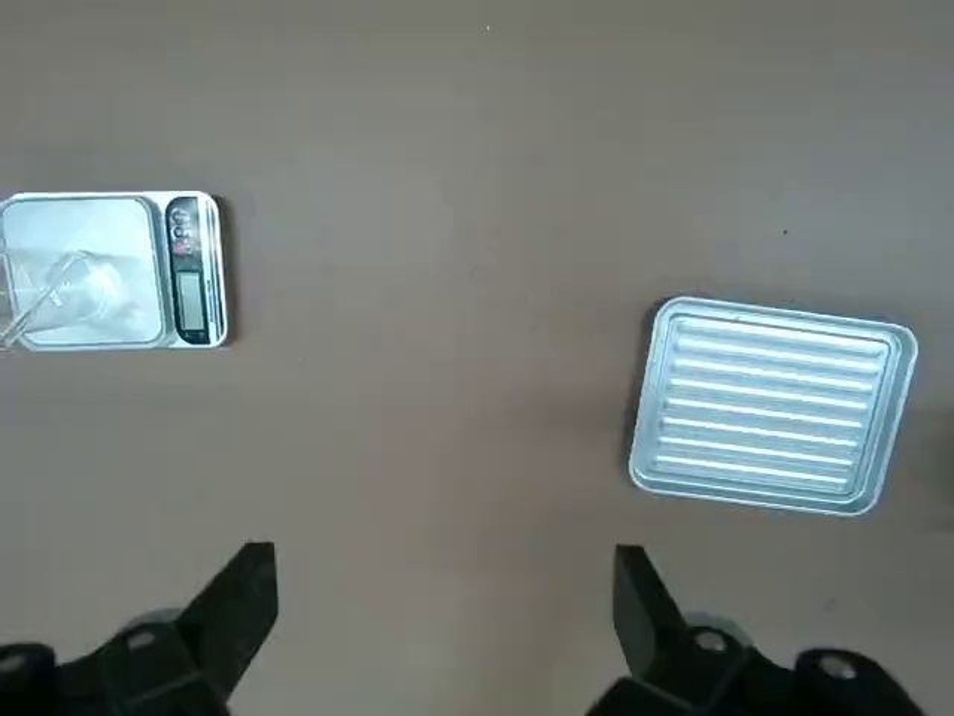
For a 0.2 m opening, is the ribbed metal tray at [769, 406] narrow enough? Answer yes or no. No.
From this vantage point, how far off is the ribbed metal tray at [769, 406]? Approximately 577 mm.
